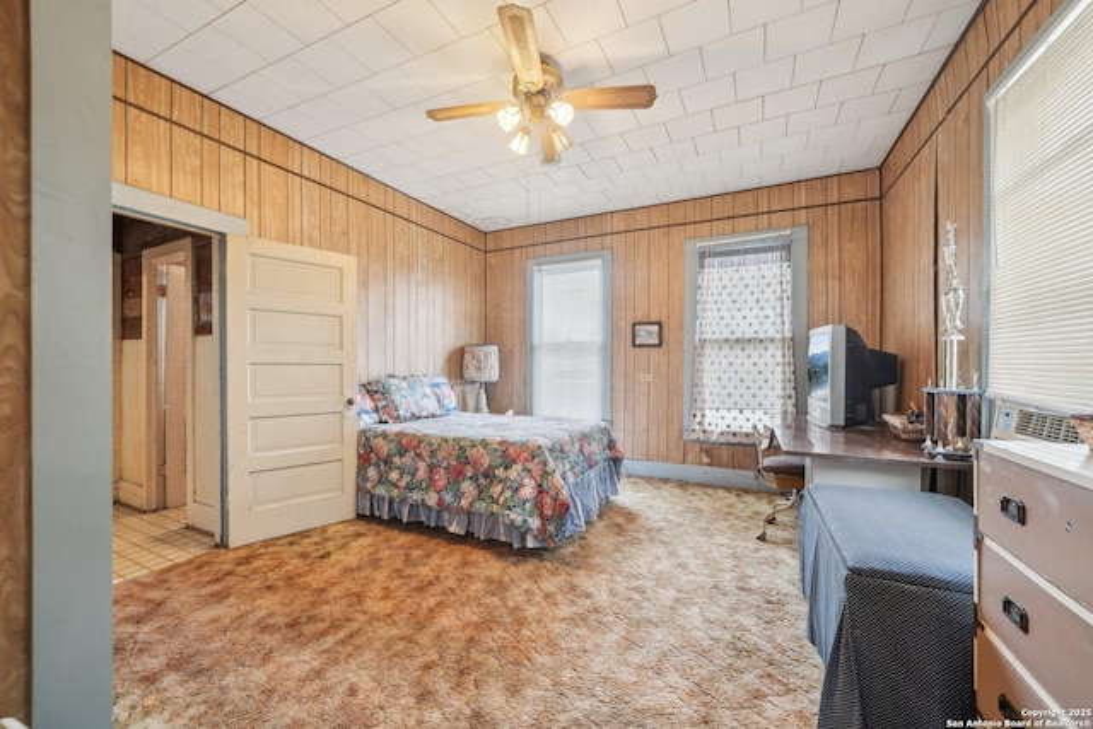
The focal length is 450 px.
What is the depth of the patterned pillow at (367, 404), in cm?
374.9
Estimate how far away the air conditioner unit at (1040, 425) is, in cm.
162.6
